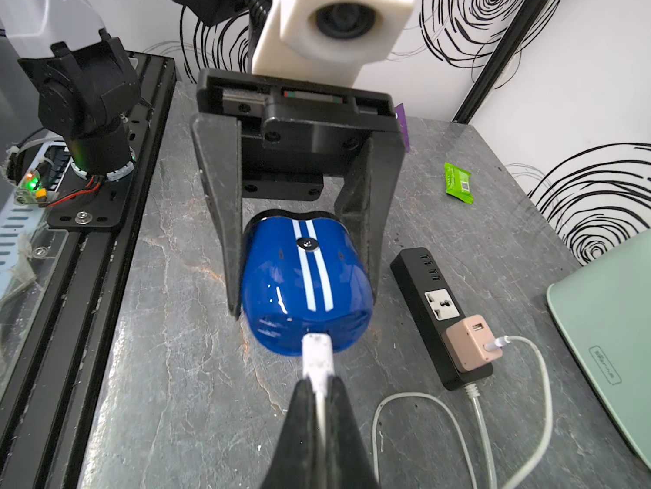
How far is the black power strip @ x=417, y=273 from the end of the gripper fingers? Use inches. 12.1
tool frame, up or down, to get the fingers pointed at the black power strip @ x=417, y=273 down
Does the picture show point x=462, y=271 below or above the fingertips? above
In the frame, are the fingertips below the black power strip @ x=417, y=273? yes
